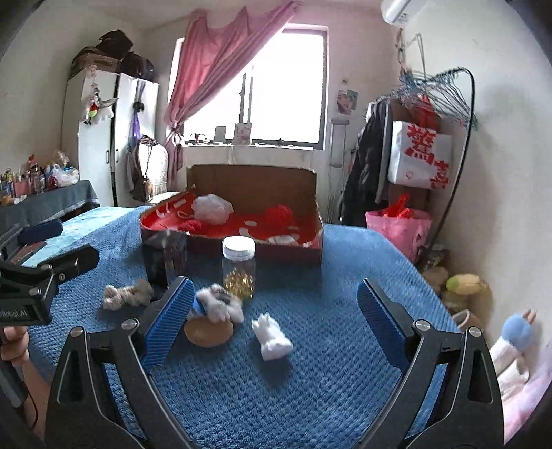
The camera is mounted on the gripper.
farther of the spot at (212, 178) and the spot at (373, 60): spot at (373, 60)
the spot at (236, 385) camera distance (metres): 0.15
the spot at (345, 201) distance from lens (metres): 1.24
